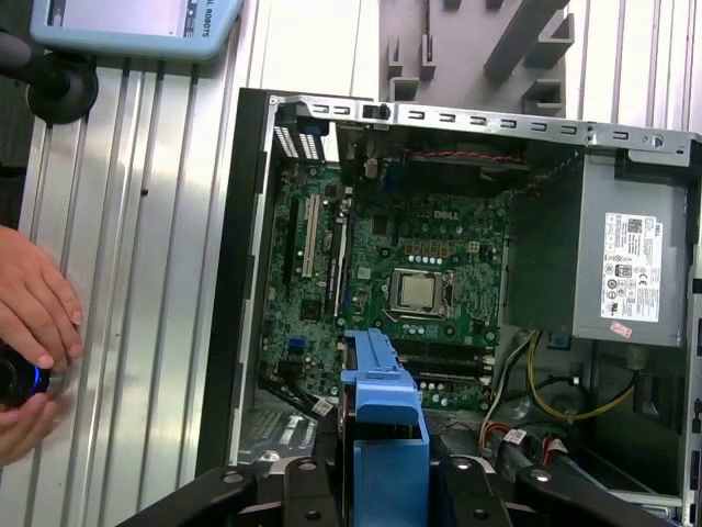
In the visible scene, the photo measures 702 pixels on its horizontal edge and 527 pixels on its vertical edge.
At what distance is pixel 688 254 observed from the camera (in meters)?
0.314

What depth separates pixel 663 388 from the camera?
312 millimetres

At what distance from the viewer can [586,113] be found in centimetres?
48.6

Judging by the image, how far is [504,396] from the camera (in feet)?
1.478

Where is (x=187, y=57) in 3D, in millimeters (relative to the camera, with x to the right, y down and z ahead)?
(-174, -228, 463)

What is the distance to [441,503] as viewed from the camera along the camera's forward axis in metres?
0.112

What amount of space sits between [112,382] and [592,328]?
47.4 centimetres

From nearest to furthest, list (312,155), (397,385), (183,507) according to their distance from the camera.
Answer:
(183,507), (397,385), (312,155)

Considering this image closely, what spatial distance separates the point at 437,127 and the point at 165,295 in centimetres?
34.4

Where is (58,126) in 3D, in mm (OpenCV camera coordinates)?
(-334, -164, 494)

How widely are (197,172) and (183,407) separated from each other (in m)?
0.261

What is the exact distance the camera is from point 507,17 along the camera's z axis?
483 millimetres

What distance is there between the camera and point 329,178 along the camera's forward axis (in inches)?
18.36

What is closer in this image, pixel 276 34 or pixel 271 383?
pixel 271 383

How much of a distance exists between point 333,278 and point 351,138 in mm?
123

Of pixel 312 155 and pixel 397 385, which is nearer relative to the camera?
pixel 397 385

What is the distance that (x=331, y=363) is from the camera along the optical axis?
1.491ft

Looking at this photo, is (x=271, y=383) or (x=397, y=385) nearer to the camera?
(x=397, y=385)

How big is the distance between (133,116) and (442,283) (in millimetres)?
395

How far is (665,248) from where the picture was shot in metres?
0.317

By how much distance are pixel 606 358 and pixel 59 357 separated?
1.866ft

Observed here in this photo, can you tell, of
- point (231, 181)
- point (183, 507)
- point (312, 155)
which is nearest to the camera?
point (183, 507)

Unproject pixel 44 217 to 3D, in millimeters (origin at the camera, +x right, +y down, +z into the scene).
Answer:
(-345, -59, 486)
